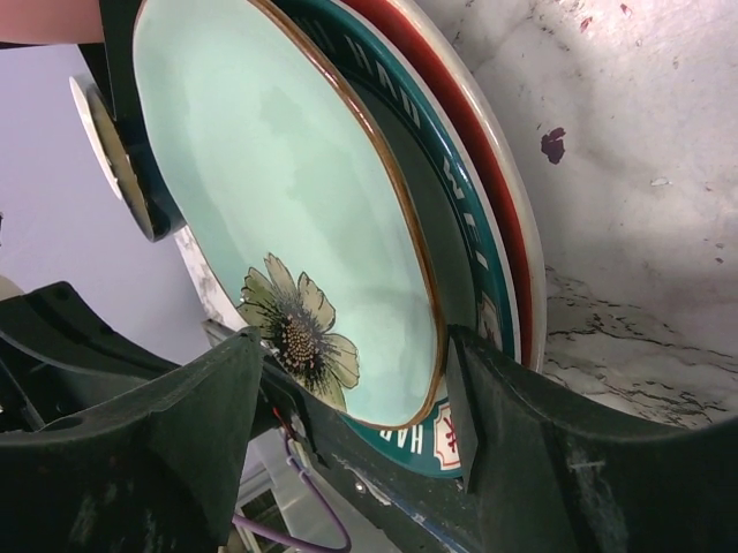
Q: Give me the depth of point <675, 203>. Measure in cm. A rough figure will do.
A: Approximately 11 cm.
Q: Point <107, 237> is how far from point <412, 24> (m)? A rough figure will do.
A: Approximately 0.70 m.
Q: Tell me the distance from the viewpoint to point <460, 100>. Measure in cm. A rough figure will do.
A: Approximately 11 cm.
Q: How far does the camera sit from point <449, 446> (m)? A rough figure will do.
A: Approximately 0.17 m.
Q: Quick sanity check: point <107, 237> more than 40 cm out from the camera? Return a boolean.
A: True
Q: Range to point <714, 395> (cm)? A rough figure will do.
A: Approximately 12 cm.
